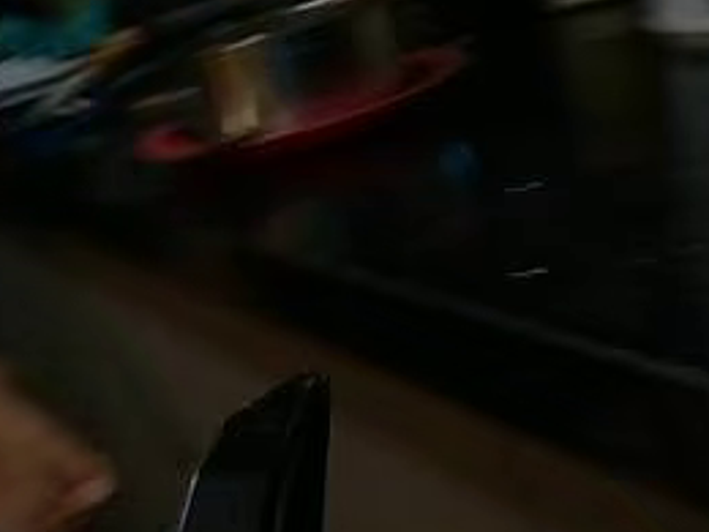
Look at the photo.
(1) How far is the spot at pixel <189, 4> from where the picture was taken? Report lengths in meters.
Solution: 1.282 metres
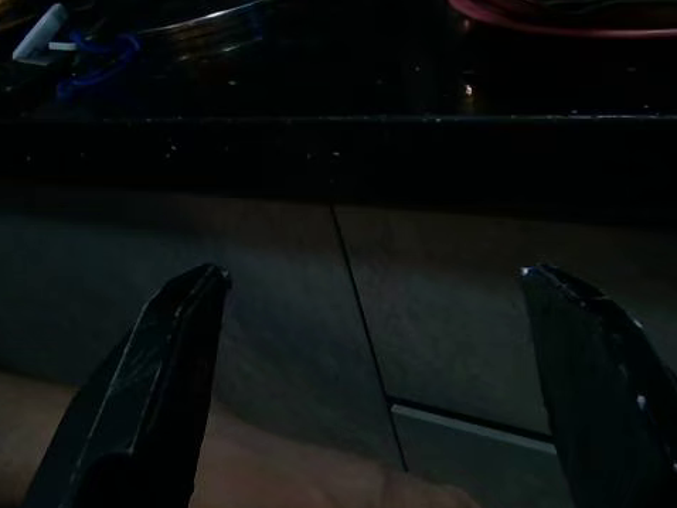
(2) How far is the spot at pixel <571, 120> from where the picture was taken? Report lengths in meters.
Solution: 0.206 metres
